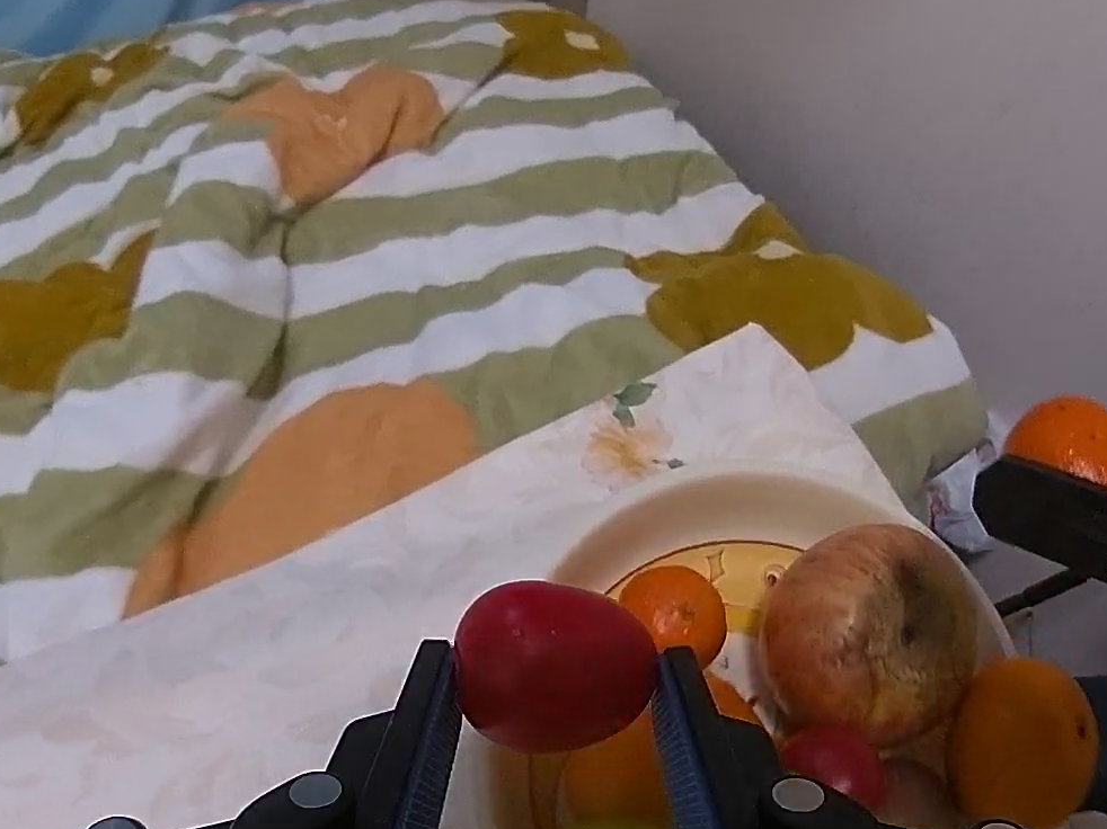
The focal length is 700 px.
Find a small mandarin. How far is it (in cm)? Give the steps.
Position in the image: (676, 608)
Endpoints: (645, 571), (717, 654)
Apparent size = √((717 - 645)² + (654 - 571)²) = 110 px
Actual size ≈ 3.4 cm
Depth = focal length × actual size / apparent size = 700 × 3.4 / 110 = 21.6 cm
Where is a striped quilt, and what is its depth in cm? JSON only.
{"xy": [224, 246], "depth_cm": 47.5}
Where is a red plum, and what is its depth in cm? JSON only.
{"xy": [551, 682], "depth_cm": 10.3}
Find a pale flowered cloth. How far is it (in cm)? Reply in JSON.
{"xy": [112, 755], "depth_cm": 17.8}
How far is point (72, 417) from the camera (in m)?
0.375
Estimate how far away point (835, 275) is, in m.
0.479
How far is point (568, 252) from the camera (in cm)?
56.7
